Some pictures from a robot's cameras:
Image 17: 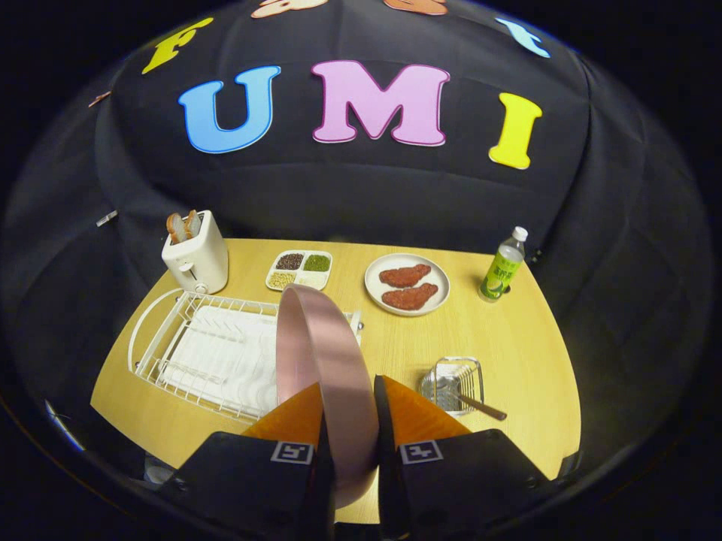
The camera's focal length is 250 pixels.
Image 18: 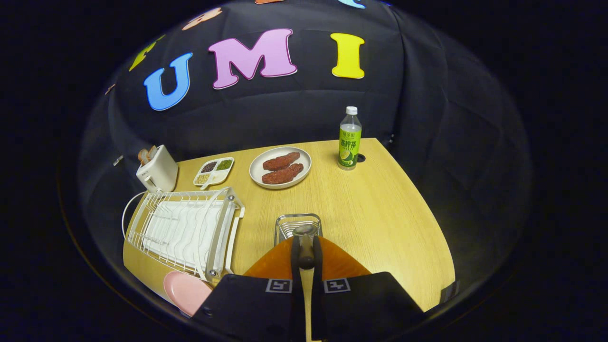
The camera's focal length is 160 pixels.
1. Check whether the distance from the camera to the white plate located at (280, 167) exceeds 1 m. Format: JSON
{"result": false}
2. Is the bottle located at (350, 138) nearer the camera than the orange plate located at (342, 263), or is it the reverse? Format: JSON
{"result": "orange plate"}
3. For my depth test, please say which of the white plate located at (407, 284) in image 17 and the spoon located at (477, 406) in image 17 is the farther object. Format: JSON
{"result": "white plate"}
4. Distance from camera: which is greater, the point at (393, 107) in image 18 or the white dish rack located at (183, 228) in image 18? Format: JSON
{"result": "point at (393, 107) in image 18"}
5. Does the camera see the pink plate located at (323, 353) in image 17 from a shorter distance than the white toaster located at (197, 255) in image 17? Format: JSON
{"result": true}
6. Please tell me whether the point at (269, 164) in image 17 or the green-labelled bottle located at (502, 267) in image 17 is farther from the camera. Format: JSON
{"result": "point at (269, 164) in image 17"}
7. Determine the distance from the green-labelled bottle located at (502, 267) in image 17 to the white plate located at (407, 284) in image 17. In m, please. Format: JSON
{"result_m": 0.224}
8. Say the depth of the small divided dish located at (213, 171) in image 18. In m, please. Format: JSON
{"result_m": 0.501}
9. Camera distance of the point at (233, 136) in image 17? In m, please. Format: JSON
{"result_m": 0.539}
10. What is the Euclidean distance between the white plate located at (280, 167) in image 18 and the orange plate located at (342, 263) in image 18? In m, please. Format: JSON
{"result_m": 0.423}
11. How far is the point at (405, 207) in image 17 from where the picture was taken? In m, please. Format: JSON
{"result_m": 0.722}
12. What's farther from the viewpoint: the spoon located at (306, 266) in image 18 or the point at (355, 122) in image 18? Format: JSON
{"result": "point at (355, 122) in image 18"}
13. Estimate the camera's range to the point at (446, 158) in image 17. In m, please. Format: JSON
{"result_m": 0.609}
